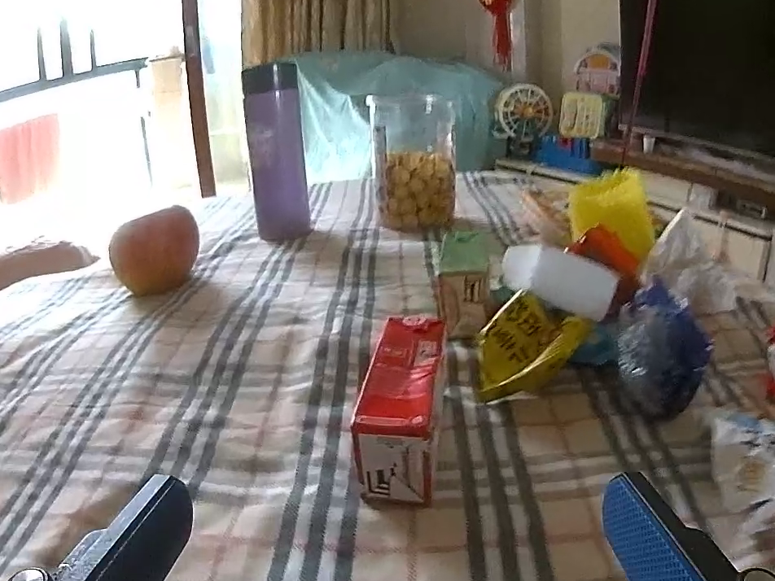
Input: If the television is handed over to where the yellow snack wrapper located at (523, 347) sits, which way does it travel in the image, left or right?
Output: left
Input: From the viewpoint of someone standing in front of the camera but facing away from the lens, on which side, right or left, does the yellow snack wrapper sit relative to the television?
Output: left
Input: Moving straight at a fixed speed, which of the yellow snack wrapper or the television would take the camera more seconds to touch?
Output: the television
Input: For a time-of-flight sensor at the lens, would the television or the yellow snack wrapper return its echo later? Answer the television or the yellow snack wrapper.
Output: the television
